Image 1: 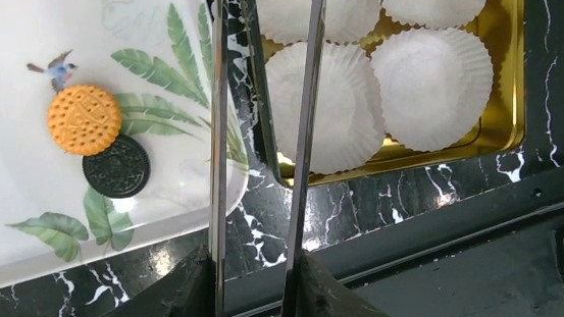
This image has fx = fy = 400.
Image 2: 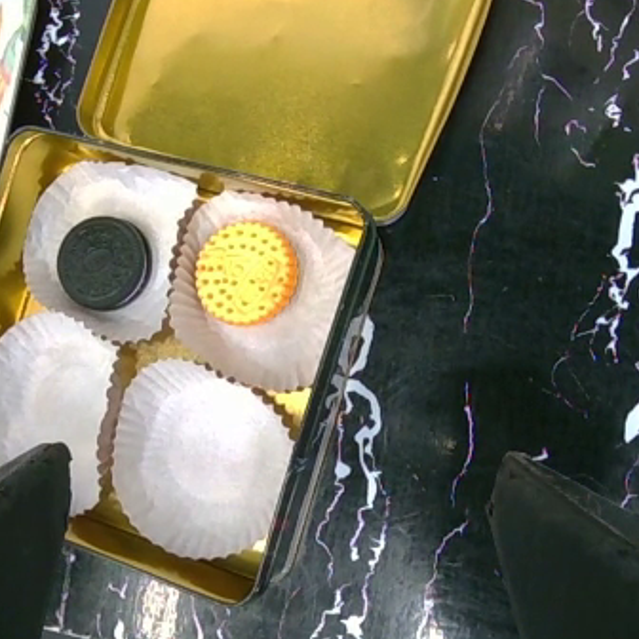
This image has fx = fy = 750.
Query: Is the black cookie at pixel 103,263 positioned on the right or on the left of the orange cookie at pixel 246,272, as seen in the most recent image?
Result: left
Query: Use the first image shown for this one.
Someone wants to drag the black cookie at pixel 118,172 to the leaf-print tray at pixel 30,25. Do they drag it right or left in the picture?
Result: left
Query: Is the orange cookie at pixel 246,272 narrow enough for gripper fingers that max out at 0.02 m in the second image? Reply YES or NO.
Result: NO.
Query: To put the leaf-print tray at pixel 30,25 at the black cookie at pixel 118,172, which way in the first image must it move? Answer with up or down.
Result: down
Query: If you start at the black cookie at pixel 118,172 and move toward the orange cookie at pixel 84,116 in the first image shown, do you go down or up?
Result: up
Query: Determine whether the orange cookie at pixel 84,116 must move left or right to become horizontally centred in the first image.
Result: right
